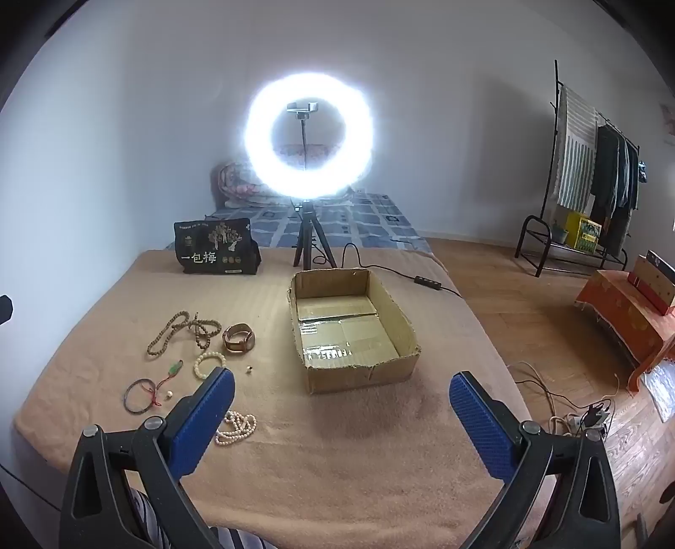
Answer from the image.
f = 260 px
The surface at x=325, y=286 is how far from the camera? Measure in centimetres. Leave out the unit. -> 54.8
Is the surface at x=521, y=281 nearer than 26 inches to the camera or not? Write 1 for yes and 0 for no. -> 0
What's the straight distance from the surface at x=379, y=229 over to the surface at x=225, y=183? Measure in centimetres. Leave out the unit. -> 84.0
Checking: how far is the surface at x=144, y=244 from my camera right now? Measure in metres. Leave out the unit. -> 0.719
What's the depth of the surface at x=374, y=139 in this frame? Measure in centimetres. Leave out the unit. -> 153.2
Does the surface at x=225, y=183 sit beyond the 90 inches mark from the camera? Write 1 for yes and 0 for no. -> 0
